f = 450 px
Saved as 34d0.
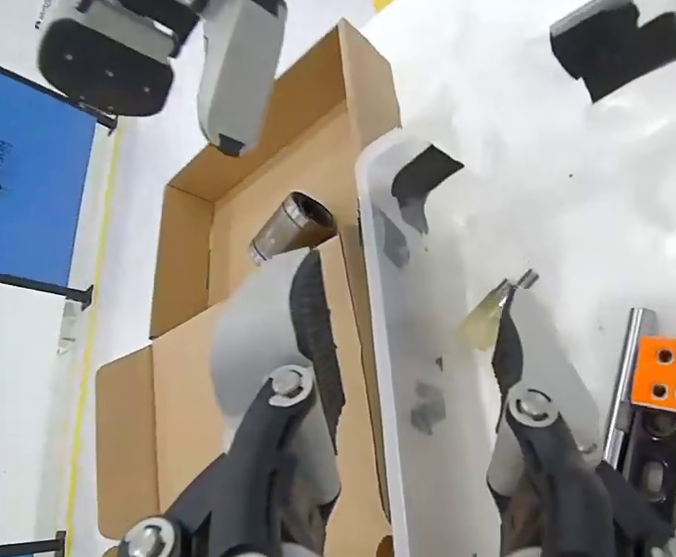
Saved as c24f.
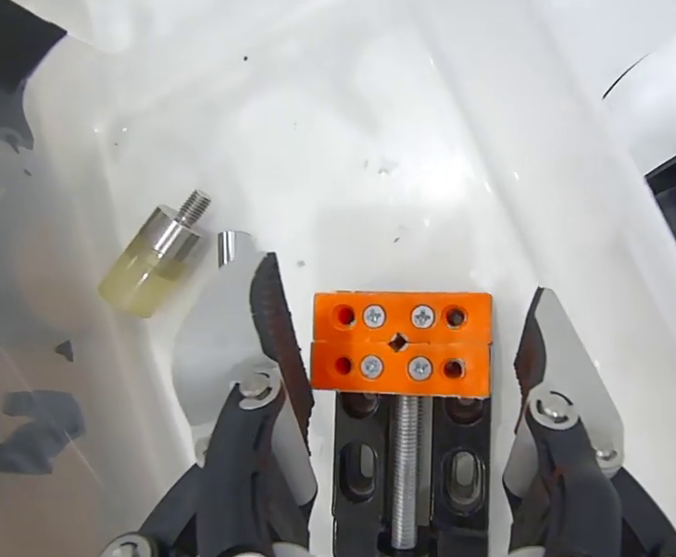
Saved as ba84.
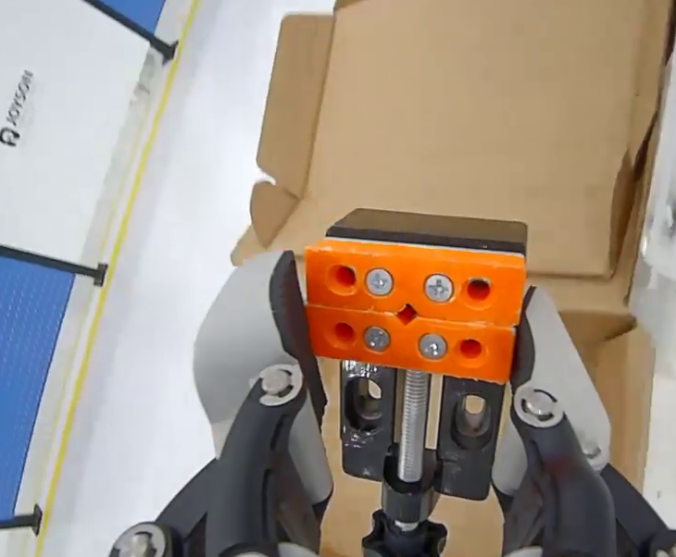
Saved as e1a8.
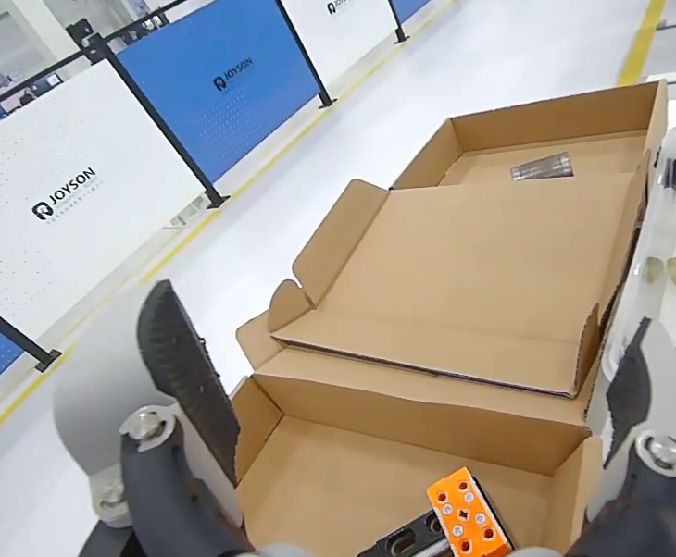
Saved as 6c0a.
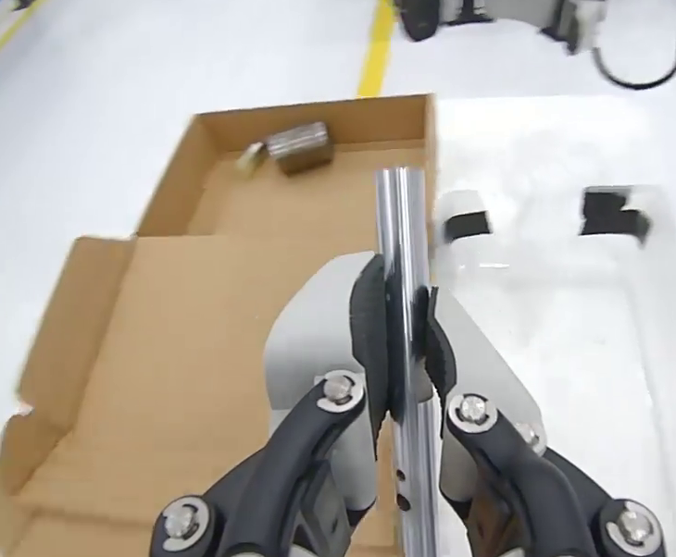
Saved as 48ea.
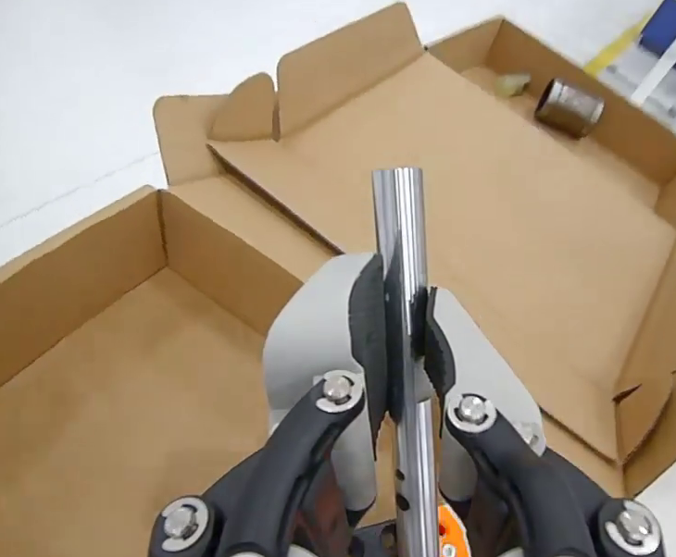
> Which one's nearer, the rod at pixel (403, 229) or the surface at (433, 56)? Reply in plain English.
That would be the rod at pixel (403, 229).
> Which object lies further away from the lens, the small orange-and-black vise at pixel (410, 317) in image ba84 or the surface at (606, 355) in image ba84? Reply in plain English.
My answer is the surface at (606, 355) in image ba84.
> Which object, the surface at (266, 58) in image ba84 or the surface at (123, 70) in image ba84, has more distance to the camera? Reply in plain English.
The surface at (123, 70) in image ba84 sits farther back.
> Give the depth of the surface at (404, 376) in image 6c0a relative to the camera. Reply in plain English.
128 millimetres or so.
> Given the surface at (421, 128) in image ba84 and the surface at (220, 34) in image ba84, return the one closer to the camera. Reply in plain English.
The surface at (421, 128) in image ba84, by the look of it.
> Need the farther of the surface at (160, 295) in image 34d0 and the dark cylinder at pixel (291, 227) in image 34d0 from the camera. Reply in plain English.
The more distant is the surface at (160, 295) in image 34d0.
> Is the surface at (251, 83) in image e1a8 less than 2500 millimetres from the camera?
no
